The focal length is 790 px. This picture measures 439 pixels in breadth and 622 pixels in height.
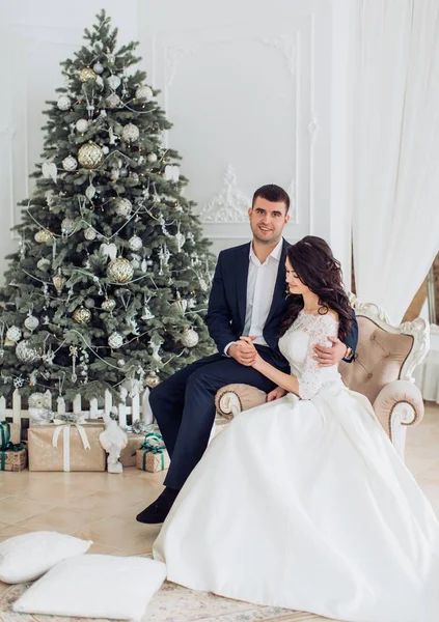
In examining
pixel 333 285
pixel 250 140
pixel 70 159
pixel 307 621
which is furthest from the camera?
pixel 250 140

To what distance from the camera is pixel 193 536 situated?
315cm

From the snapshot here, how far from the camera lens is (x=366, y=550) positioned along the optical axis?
3.03 m

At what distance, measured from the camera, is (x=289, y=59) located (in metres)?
5.91

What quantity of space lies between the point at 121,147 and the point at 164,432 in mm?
2055

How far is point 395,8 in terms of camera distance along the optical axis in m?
5.73

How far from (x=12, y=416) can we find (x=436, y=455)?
2793 mm

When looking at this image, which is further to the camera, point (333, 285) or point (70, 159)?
point (70, 159)

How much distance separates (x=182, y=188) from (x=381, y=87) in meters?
1.64

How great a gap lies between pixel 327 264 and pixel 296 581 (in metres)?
1.35

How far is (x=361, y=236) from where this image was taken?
591cm

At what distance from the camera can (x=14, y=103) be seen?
615 cm

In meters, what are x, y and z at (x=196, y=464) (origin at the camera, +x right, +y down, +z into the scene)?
(-0.10, 0.68, 3.48)

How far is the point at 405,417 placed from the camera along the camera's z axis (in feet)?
11.6

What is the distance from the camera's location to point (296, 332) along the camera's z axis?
3561 mm

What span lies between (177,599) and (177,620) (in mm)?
147

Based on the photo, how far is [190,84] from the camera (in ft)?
20.5

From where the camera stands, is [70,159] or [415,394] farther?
[70,159]

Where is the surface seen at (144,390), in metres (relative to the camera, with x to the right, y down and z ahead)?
(-0.50, 0.53, 5.27)

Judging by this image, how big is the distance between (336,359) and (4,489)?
2.15 m

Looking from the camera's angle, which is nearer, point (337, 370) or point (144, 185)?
point (337, 370)

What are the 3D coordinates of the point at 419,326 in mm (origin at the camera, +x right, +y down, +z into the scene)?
(959, 72, 3795)

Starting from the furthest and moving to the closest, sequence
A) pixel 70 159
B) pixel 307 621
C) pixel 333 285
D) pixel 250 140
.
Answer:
pixel 250 140
pixel 70 159
pixel 333 285
pixel 307 621
